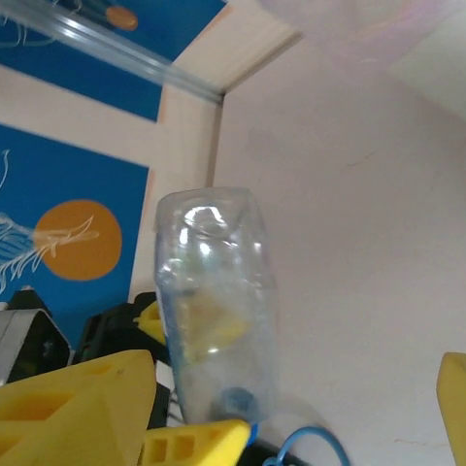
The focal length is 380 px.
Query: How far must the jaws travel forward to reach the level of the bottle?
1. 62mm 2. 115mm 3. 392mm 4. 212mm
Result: 1. 62mm
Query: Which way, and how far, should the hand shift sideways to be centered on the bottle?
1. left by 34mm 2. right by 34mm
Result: 1. left by 34mm
